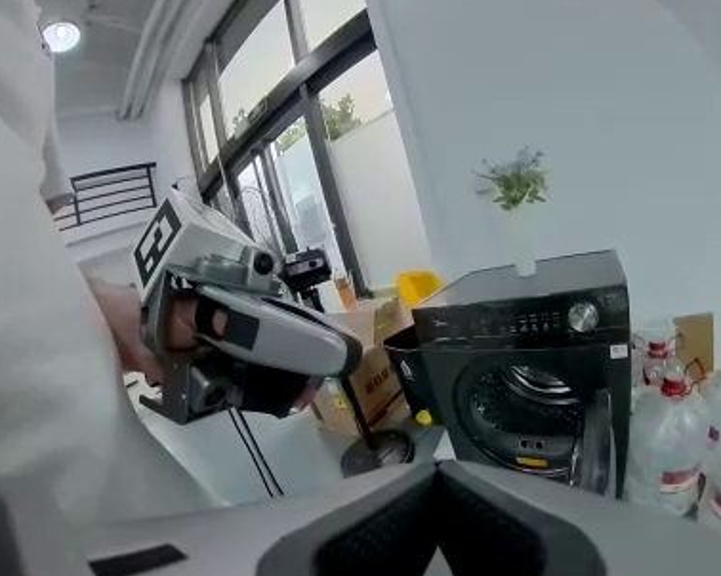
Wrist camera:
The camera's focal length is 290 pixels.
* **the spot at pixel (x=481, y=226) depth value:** 1.339 metres
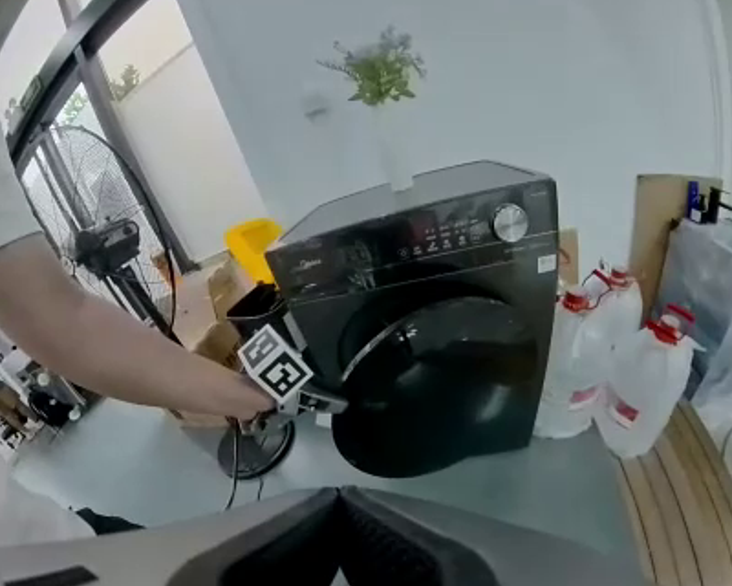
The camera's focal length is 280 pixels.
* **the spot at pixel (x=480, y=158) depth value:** 1.087 metres
